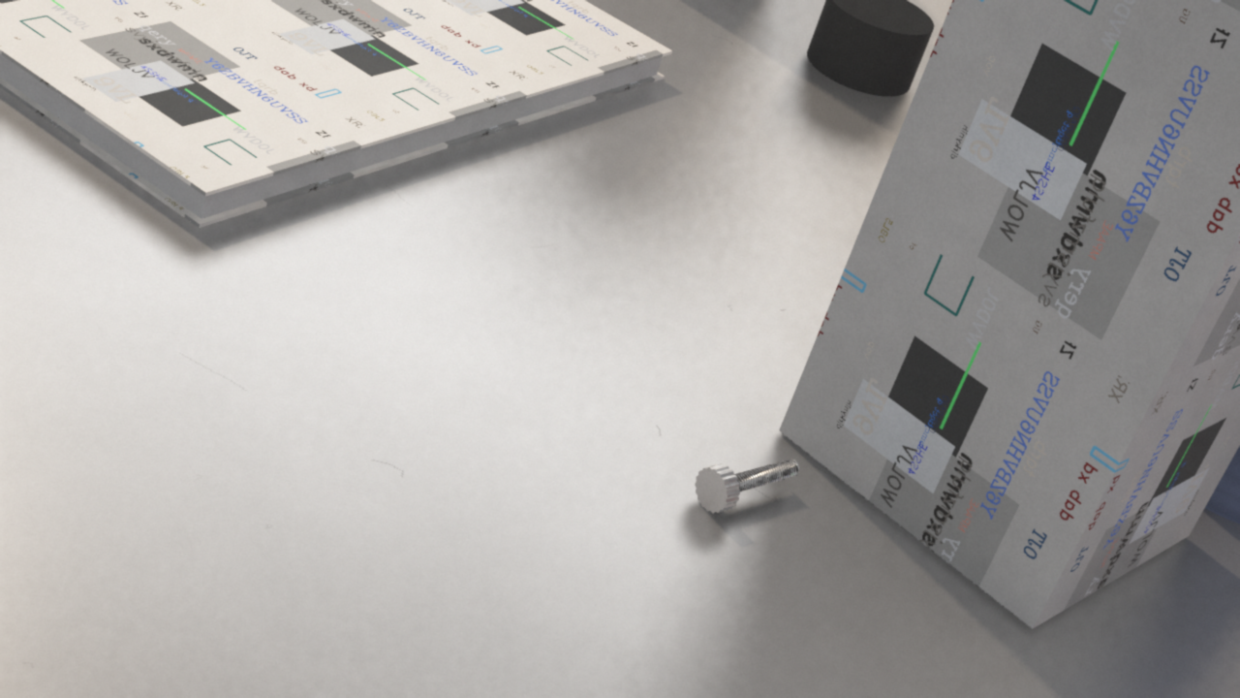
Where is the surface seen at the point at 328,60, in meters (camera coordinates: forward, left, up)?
(0.502, 0.075, 0.075)

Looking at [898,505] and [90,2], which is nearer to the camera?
[898,505]

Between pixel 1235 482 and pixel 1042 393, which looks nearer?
pixel 1042 393

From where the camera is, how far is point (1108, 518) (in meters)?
0.390

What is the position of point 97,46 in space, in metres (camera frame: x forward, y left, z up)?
(0.472, 0.127, 0.074)

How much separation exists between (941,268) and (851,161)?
0.177 m

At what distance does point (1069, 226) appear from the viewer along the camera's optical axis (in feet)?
1.215

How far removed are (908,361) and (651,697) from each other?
0.098 m

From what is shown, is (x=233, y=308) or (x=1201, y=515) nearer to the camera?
(x=233, y=308)

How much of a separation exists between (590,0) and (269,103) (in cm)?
16.6

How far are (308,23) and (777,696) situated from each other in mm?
246

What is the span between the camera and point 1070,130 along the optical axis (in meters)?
0.366

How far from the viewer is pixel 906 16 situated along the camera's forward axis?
24.25 inches

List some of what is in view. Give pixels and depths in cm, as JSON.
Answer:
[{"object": "bolt", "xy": [728, 485], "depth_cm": 39.5}]

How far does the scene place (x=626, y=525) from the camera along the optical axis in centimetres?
38.7

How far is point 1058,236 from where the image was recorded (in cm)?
37.3

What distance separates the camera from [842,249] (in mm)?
517

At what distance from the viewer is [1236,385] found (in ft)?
1.317
